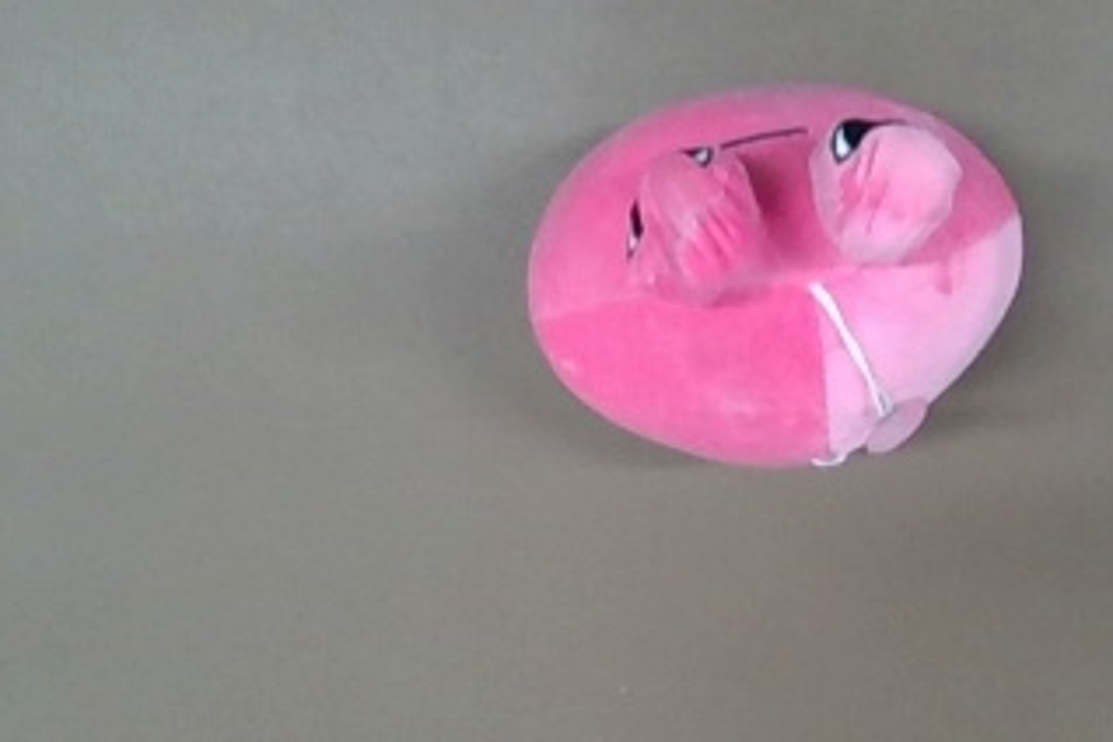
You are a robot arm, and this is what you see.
1. Give your best guess for how wide the pink toy at pixel (775, 271) is. Report lengths in cm. No need to be exact.
18 centimetres
